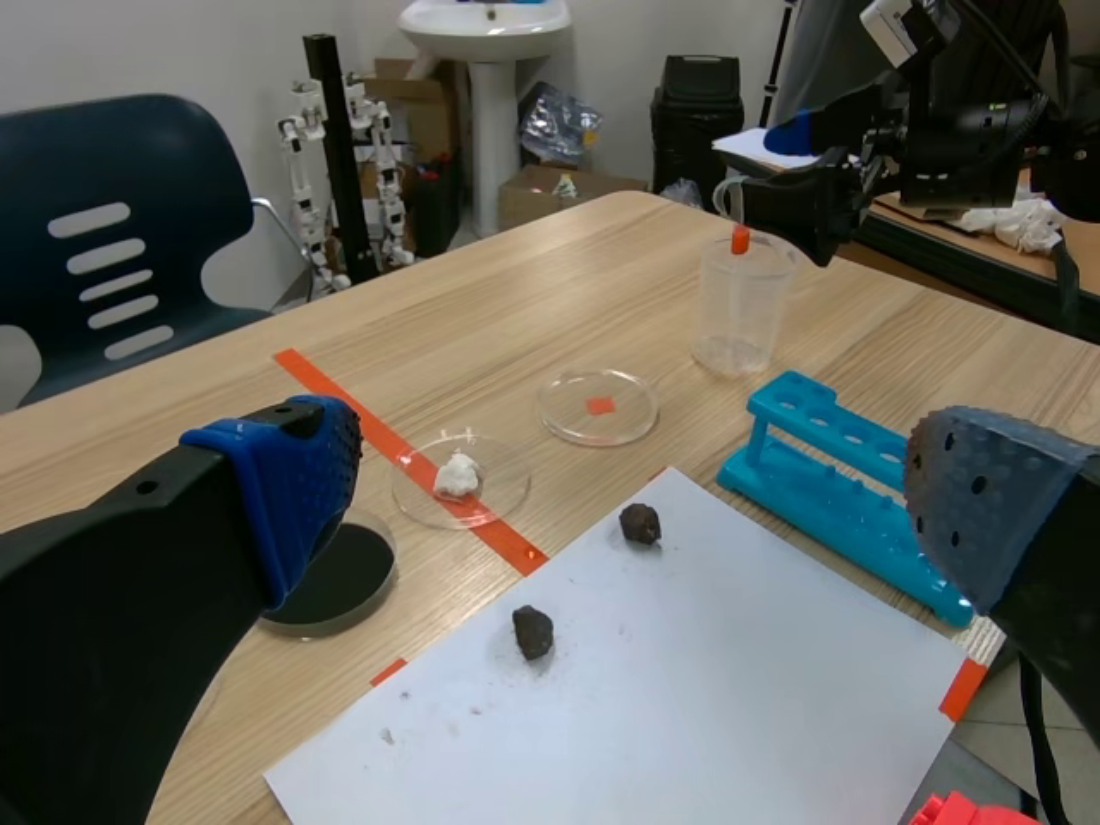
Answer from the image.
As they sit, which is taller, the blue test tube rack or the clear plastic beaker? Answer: clear plastic beaker
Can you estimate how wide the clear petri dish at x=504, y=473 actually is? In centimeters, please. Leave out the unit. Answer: 9
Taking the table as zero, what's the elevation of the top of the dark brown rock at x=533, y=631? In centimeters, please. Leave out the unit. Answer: 2
